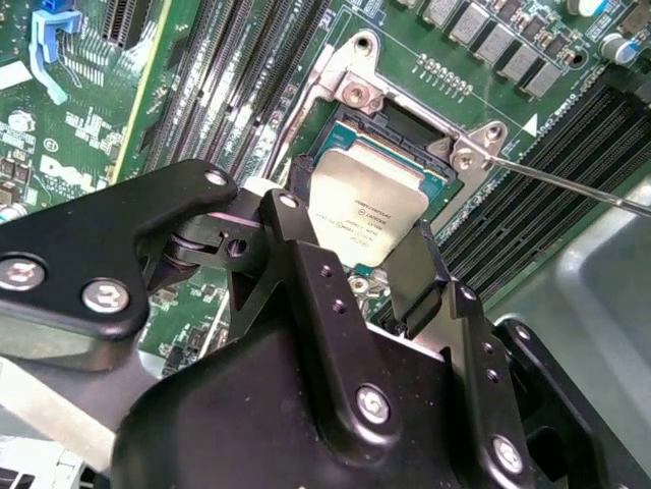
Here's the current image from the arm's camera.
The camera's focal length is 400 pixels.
Not the pixel distance, the real one: how far is the thin metal locking lever @ (569, 183) from the pale silver cpu @ (370, 204)?

63 mm.

Not the pixel distance, the real one: how far is the point at (566, 70) from the point at (438, 152)?

47 mm.

Not the pixel distance, the real one: how far is the point at (71, 76) from the point at (134, 93)?

21 mm.

Not the pixel distance, the real one: how far is the point at (48, 256) from the point at (47, 149)?

115 mm.

In this picture, how far from the camera is the thin metal locking lever @ (569, 183)?

112 mm.

Pick the nearer of the pale silver cpu @ (370, 204) and the point at (48, 256).

The point at (48, 256).

Please verify whether the lens is less than 100 mm from the point at (134, 93). Yes or no?

No.

